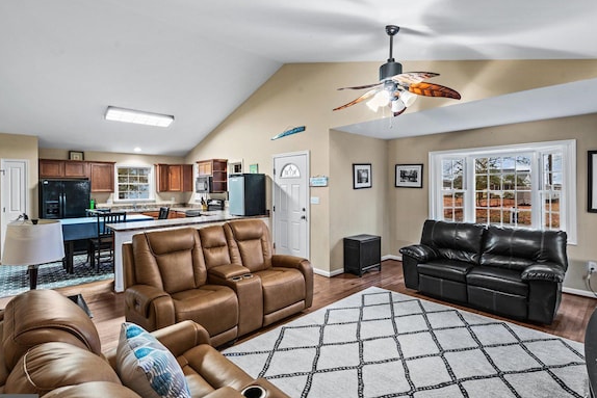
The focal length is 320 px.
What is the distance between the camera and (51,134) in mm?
6442

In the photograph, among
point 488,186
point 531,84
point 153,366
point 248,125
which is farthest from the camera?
point 248,125

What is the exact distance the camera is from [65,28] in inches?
158

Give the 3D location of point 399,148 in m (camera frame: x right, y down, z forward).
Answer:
(1.91, -0.96, 6.01)

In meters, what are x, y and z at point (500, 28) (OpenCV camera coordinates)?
(1.63, -1.37, 2.56)

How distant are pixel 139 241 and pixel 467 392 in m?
2.94

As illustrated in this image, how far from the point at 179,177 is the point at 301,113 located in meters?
4.70

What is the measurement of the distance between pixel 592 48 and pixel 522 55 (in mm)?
582

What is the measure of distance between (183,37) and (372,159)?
364 centimetres

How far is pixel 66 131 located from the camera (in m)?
6.42

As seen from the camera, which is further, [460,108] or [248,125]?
[248,125]

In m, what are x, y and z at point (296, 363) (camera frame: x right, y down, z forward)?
(-0.01, 1.34, 2.64)

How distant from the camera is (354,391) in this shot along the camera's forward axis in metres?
2.28

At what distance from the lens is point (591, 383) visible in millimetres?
1451

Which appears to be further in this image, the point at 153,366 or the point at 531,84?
the point at 531,84

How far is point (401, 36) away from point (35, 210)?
7.48m

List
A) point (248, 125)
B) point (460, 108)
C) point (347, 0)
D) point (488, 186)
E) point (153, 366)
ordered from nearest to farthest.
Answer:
point (153, 366) → point (347, 0) → point (460, 108) → point (488, 186) → point (248, 125)

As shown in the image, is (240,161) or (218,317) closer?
(218,317)

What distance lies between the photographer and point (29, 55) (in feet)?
14.4

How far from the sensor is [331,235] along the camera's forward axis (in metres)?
5.14

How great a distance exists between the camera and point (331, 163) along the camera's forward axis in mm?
5098

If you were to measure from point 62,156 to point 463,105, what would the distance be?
26.2 feet

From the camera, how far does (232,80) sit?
5.87m
